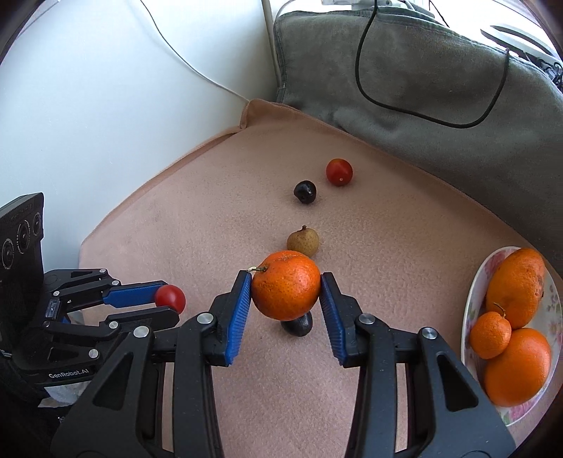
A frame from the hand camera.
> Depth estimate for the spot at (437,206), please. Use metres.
It's roughly 0.202 metres from the lens.
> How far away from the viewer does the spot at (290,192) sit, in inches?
Somewhere near 9.9 inches.
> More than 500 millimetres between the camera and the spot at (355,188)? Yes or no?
No.
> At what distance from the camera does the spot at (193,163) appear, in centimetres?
Maybe 32.2 centimetres.
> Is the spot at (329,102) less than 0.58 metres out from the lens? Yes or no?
Yes.
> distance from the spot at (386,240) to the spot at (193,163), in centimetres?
Estimated: 30.0 centimetres.
